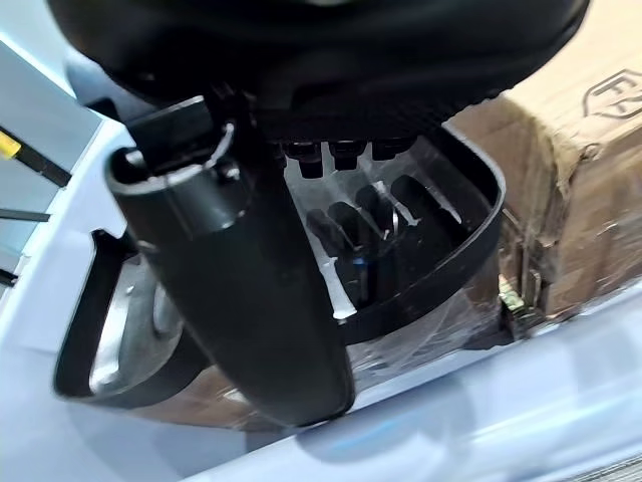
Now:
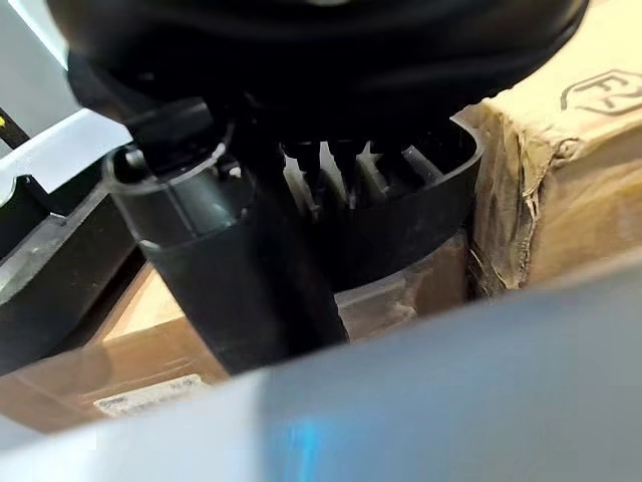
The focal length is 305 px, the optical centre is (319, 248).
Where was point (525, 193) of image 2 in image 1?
[558, 183]
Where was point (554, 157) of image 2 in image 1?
[581, 158]
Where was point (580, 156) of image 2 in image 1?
[601, 156]
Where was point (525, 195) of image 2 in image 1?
[558, 185]
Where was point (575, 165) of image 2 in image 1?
[597, 160]
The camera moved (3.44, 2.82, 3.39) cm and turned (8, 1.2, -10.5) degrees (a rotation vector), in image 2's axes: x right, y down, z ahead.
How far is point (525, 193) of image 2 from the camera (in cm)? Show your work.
Same point in image 1: (558, 183)
Lens distortion: small
With the camera's turn undone = (558, 183) rotated by (-8, -1.2, 10.5) degrees = (549, 270)
Disparity in y = 270 - 193 = 77 px
Pixels from centre = 270 - 248 = 22 px
Depth = (focal length · move down - pixels from centre · move ahead) / disparity = (305 · 2.82 - 22 · 3.39) / 77 = (860.1 - 74.58) / 77 = 785.52 / 77 = 10.2 cm
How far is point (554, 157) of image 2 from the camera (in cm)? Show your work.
Same point in image 1: (581, 158)
Lens distortion: small
With the camera's turn undone = (581, 158) rotated by (-8, -1.2, 10.5) degrees = (573, 250)
Disparity in y = 250 - 157 = 93 px
Pixels from centre = 250 - 248 = 2 px
Depth = (focal length · move down - pixels from centre · move ahead) / disparity = (305 · 2.82 - 2 · 3.39) / 93 = (860.1 - 6.78) / 93 = 853.32 / 93 = 9.2 cm
